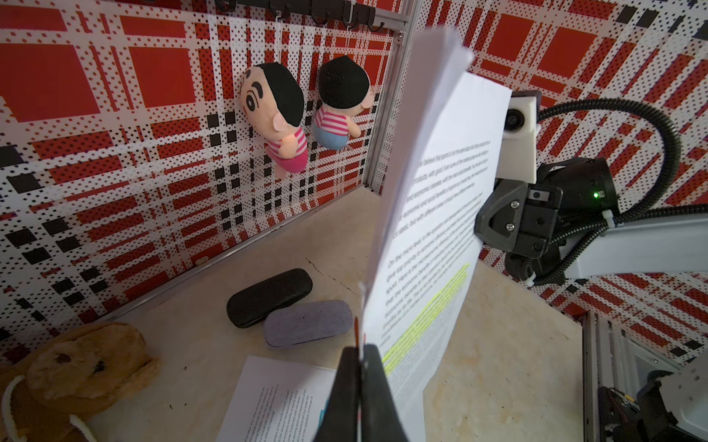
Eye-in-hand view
The breadth of the black case located at <284, 289> is about 5.8 cm.
Comparing how far the grey case located at <303, 323> and the brown teddy bear are from the camera, the nearer is the brown teddy bear.
Measured end to end, the grey case located at <303, 323> is approximately 15.8 cm.
Seen from the camera, the black case located at <284, 289> lies at a depth of 48.9 cm.
